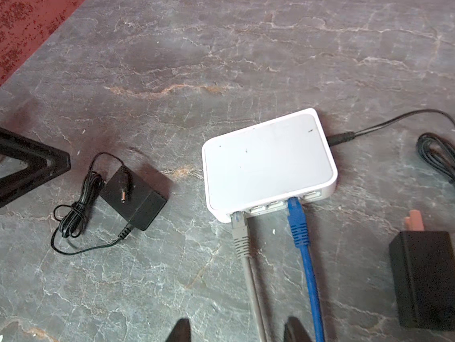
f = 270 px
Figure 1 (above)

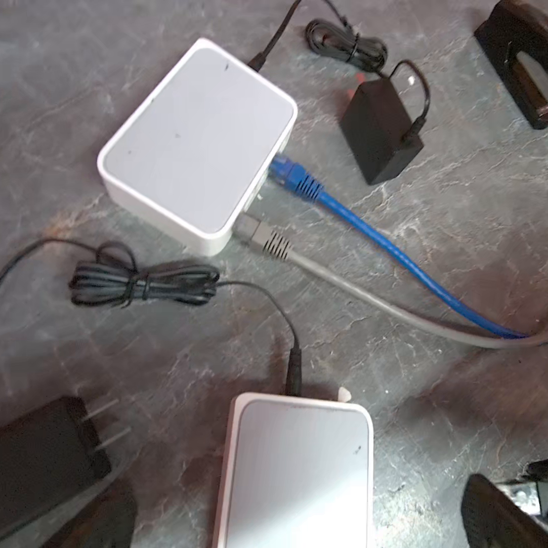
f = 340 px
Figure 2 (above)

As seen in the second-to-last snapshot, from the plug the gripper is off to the left.
